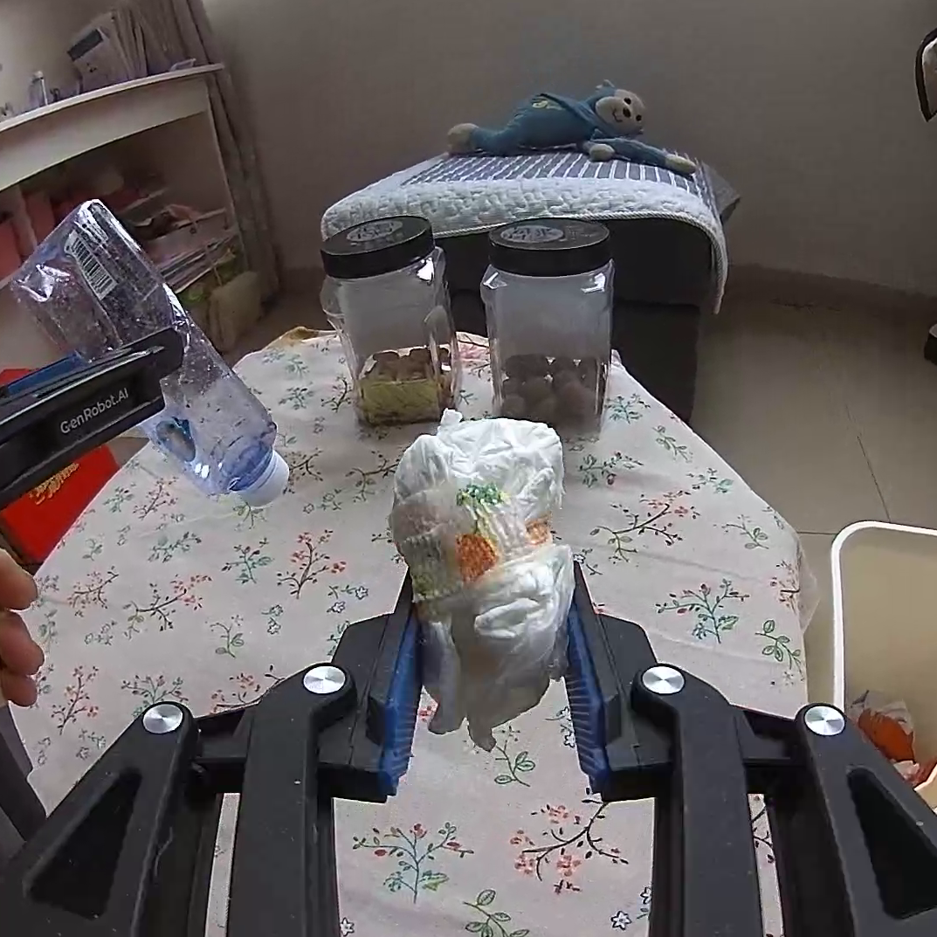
If a banner gradually covered the image from the top down, which of the blue stuffed toy or the white tissue would be hidden first?
=> The blue stuffed toy.
If the photo is cropped starting at the upper edge, would the blue stuffed toy be removed before the white tissue?
=> Yes.
